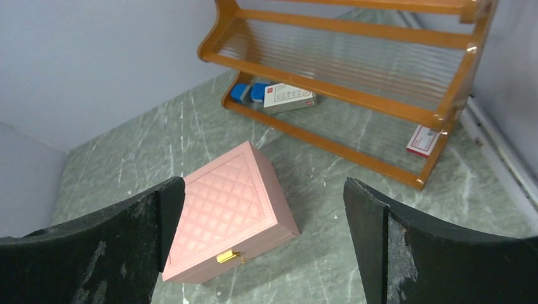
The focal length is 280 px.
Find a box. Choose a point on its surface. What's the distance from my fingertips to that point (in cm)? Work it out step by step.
Where the fingertips would meet: at (263, 185), depth ≈ 14.9 cm
Box: at (236, 224), depth ≈ 45.4 cm
Forward = object depth - fingertip depth = 45.4 - 14.9 = 30.5 cm
Right of the fingertips ≈ -5.6 cm
Down from the fingertips ≈ 10.3 cm
Distance = √(forward² + right² + down²) = √(30.5² + (-5.6)² + 10.3²) = 32.7 cm
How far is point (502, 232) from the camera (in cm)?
39.2
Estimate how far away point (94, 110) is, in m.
0.847
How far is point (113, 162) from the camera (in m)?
0.837
